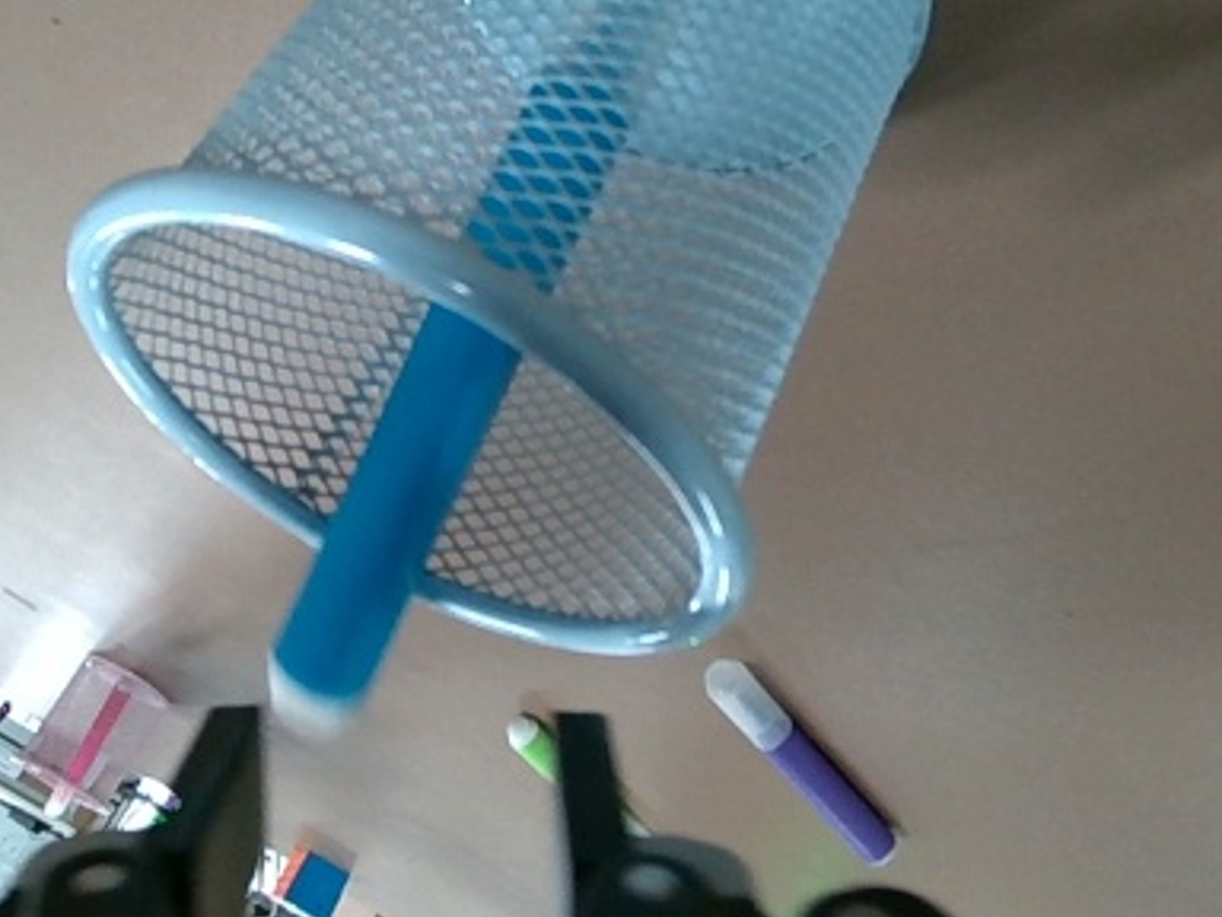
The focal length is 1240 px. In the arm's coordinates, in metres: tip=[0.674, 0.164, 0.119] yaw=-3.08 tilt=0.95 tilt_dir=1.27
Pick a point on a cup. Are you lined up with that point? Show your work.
Cup: pixel (743, 46)
Spot straight below the gripper: (521, 571)
Error right in the image ≈ 0.007 m
Error up in the image ≈ 0.073 m
Image right, in the arm's axes = (cos(yaw), sin(yaw)) = (cos(-3.08), sin(-3.08)) = (-0.998, -0.062)
Image up, in the arm's axes = (-sin(yaw), cos(yaw)) = (0.062, -0.998)
Move = error right × image right + error up × image up = 0.007 × (-0.998, -0.062) + 0.073 × (0.062, -0.998) = (-0.002, -0.073) m
New position = tip + move = (0.674, 0.164) + (-0.002, -0.073) = (0.672, 0.091) m
Length of the move = √((-0.002)² + (-0.073)²) = 0.073 m
Lined up (within 0.02 m)? 0.073 ≥ 0.02, so no
